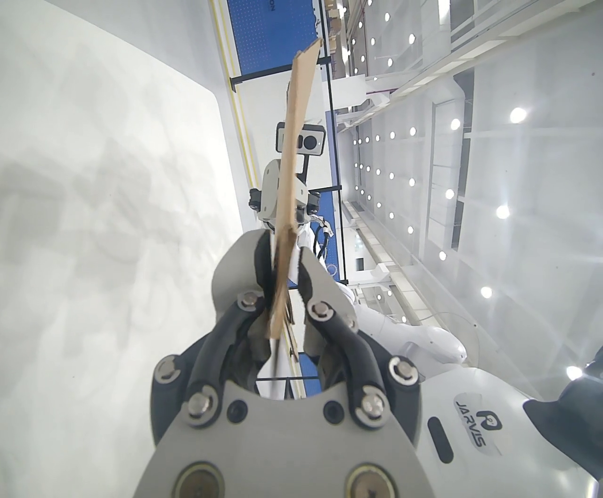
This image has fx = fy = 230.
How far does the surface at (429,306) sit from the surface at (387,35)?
6166 mm
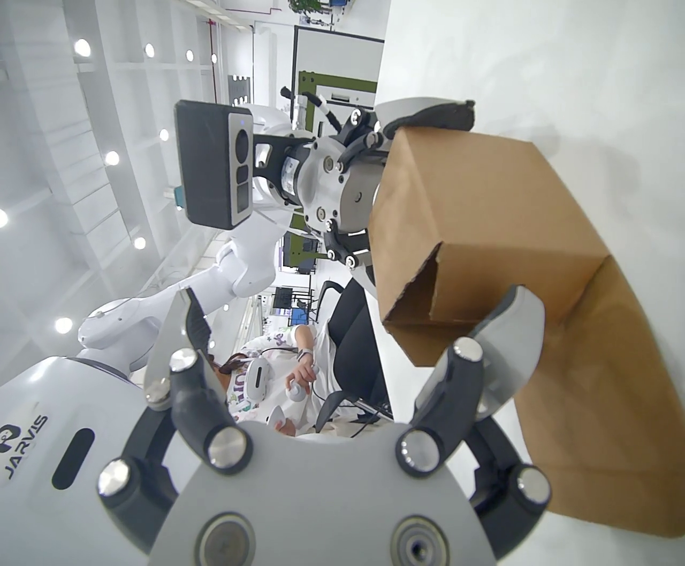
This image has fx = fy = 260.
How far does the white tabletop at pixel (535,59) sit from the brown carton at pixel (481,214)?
119 mm
